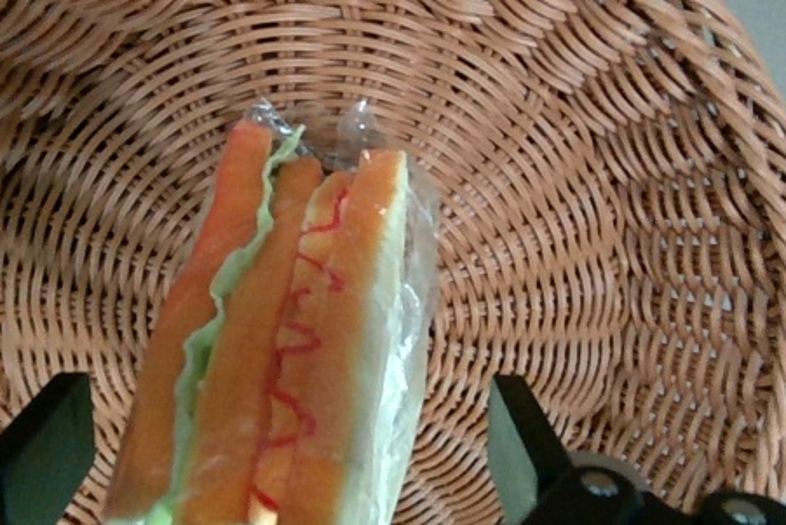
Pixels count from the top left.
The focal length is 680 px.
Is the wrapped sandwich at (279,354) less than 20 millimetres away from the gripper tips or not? No
